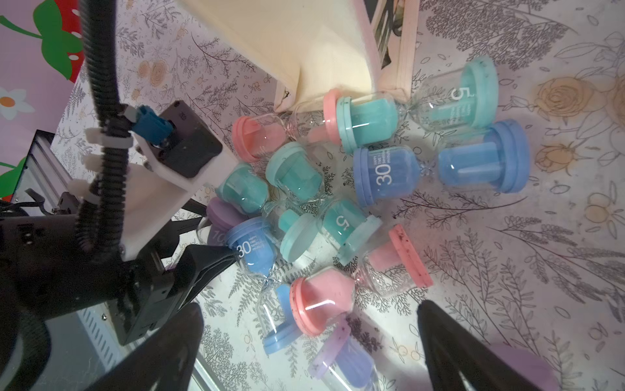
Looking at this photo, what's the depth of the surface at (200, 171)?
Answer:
It's roughly 14.4 cm from the lens.
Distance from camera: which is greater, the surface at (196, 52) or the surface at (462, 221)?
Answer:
The surface at (196, 52) is the farther one.
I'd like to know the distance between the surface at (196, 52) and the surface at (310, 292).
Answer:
Somewhere around 33.1 cm.
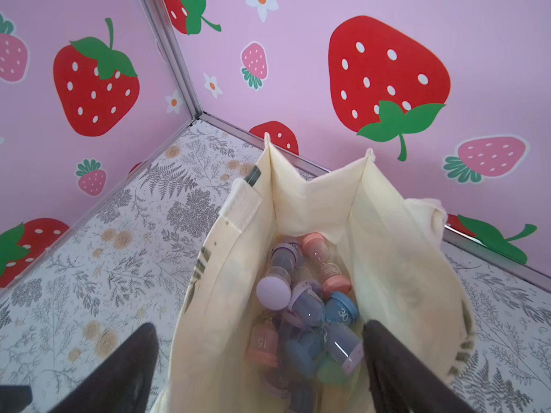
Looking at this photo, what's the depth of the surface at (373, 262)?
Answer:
It's roughly 26.6 cm from the lens.
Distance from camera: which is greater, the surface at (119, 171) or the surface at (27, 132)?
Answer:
The surface at (119, 171) is the farther one.
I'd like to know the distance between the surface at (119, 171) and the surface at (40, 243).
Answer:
Somewhere around 22.9 cm.
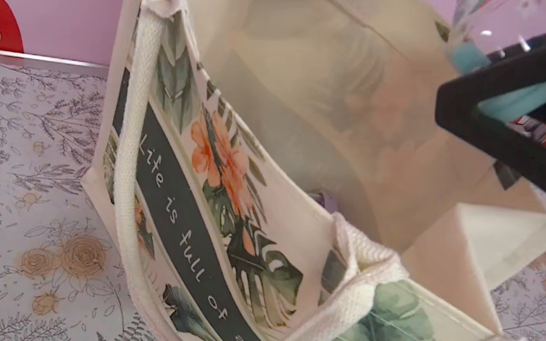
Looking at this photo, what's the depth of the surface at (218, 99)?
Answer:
It's roughly 20.1 cm from the lens.
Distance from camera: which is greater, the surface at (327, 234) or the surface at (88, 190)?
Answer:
The surface at (88, 190) is the farther one.
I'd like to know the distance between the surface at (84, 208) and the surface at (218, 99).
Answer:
Somewhere around 26.9 cm.
